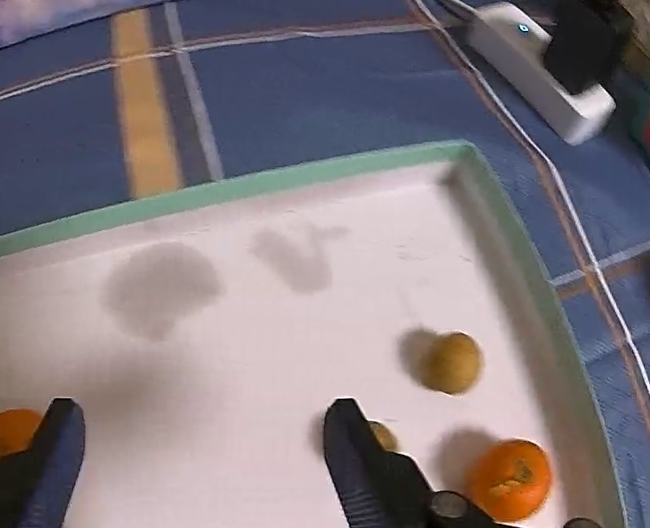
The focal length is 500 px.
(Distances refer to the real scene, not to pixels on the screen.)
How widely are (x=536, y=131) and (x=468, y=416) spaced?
20.0 centimetres

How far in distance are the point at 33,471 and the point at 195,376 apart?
0.456ft

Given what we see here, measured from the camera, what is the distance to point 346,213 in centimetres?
26.0

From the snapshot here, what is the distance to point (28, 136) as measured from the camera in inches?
10.46

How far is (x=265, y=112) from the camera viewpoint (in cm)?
28.6

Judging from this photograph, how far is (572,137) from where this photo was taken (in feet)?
1.010

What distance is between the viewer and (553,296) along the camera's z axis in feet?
0.715

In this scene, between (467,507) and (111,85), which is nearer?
(467,507)

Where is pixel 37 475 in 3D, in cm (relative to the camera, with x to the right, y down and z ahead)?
(-4.9, 3.8, 7.2)

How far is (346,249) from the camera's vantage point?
25.0 cm

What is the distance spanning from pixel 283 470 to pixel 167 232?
12.8 cm

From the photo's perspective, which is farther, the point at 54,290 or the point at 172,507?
the point at 54,290

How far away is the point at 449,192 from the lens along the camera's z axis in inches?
10.78

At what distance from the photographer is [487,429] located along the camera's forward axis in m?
0.213

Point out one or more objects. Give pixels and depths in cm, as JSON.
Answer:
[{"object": "power strip", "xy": [535, 72], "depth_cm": 30.8}]

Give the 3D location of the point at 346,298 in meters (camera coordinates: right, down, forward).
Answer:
(0.011, 0.016, 0.237)

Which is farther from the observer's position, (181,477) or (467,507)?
(181,477)

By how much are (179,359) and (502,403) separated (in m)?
0.152
